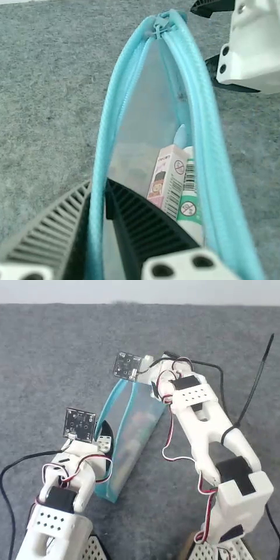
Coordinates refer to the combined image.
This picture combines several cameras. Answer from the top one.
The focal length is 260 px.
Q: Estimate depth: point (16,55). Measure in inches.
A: 14.4 in
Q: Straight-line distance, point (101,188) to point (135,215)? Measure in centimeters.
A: 2.4 cm
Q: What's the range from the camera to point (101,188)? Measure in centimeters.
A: 11.9 cm
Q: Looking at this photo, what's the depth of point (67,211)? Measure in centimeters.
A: 10.6 cm
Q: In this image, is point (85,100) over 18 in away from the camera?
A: no
